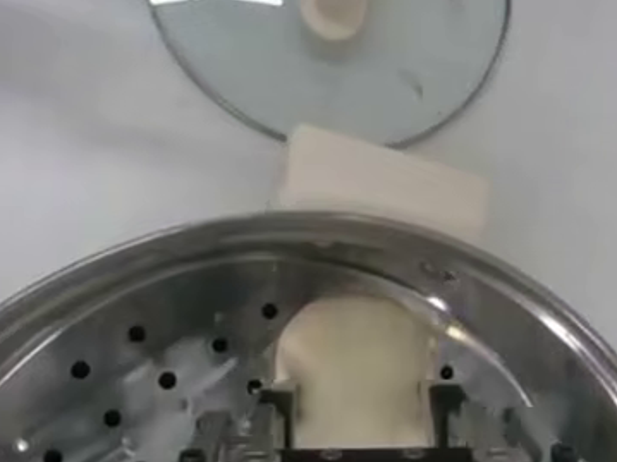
which nearer the spot at pixel [265, 320] vs the spot at pixel [88, 273]: The spot at pixel [88, 273].
